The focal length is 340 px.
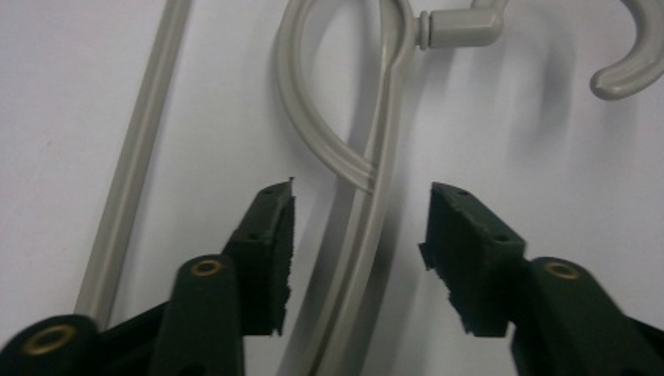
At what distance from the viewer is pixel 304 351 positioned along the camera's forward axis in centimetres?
11.0

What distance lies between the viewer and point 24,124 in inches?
5.37

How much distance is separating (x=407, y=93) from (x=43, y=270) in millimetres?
151

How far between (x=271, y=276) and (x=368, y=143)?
2.86 inches

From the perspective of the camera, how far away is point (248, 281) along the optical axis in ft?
0.233

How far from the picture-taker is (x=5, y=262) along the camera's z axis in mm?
119

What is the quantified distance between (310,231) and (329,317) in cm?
3.0

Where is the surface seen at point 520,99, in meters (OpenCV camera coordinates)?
(0.078, -0.037, 0.140)

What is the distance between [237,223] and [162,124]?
0.053 m

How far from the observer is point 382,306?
0.115m

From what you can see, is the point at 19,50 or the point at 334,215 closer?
the point at 334,215

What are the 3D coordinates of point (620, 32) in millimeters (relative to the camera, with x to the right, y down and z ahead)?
(128, -69, 150)

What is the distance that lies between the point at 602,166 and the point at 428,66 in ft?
0.256

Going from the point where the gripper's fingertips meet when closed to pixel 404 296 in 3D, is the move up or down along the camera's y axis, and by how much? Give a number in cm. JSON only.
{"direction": "down", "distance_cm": 2.9}

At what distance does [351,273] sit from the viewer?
0.114 m

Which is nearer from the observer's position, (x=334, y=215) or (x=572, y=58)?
(x=334, y=215)

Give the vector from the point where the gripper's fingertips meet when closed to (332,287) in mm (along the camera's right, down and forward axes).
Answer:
(-9, 26, 1)

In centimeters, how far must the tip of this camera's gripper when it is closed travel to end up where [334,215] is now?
1.4

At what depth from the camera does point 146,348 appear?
61 mm

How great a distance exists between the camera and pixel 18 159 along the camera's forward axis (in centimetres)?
13.1

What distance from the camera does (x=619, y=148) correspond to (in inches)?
5.21

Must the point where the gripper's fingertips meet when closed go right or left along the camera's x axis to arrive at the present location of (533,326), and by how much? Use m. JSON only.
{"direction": "right", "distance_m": 0.027}

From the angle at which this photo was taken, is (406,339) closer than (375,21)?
Yes

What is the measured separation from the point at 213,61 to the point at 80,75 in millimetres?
57

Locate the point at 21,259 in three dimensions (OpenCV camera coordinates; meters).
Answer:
(-0.110, 0.025, 0.119)
